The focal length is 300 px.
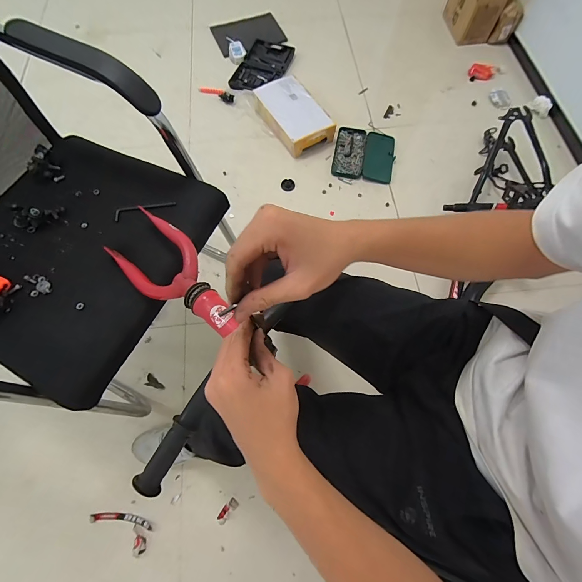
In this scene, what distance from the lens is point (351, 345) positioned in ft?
1.539

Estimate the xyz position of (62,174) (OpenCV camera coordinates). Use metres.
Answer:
(-0.480, -0.245, 0.630)

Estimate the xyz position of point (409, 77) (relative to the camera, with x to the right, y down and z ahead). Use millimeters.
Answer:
(561, -1011, 1419)

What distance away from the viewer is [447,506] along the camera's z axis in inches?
13.30

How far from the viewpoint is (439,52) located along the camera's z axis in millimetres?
1462

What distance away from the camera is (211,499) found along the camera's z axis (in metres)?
0.814

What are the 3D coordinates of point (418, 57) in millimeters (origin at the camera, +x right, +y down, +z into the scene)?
(618, -1130, 1450)

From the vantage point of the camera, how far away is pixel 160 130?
546mm

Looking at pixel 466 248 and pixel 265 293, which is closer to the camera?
pixel 265 293

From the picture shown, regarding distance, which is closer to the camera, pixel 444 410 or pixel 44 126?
pixel 444 410

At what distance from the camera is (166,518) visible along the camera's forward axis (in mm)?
790

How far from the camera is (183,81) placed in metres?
1.378

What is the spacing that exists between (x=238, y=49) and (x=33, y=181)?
4.006 ft

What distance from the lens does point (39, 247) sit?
576 millimetres

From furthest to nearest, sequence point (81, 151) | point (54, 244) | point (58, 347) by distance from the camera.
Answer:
point (81, 151) > point (54, 244) > point (58, 347)

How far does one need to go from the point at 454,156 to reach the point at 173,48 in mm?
1420

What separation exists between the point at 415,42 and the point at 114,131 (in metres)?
1.473

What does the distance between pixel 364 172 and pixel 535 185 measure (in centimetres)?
60.8

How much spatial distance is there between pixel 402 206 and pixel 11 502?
1.544 metres

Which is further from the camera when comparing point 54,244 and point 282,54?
point 282,54

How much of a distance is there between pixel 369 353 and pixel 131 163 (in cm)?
63.2

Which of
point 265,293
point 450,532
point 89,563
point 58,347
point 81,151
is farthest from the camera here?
point 89,563

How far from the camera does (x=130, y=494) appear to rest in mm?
810
